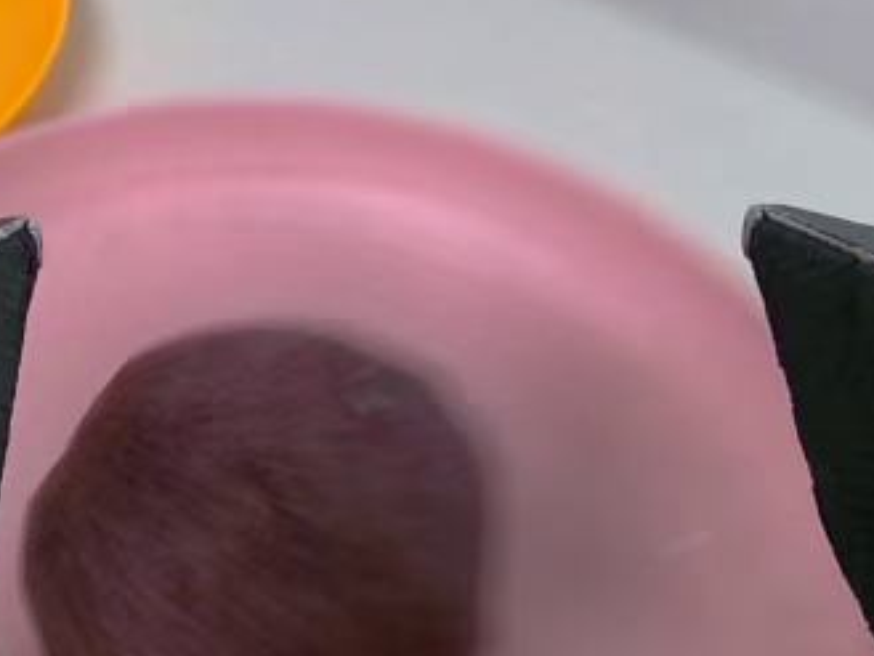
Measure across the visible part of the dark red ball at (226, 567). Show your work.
Real span ≈ 6.3 cm
Edges: (25, 567), (482, 567)
Span in the image = 482 − 25 = 457 px
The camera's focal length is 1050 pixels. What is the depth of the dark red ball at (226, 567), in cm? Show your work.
Distance from the camera = focal length × real span ÷ span in the image = 1050 × 6.3 ÷ 457 = 14.5 cm
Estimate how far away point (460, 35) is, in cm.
30.2
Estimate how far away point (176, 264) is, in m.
0.209
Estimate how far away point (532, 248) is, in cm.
21.9
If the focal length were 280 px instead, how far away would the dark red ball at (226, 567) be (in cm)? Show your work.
Distance from the camera = focal length × real span ÷ span in the image = 280 × 6.3 ÷ 457 = 3.9 cm
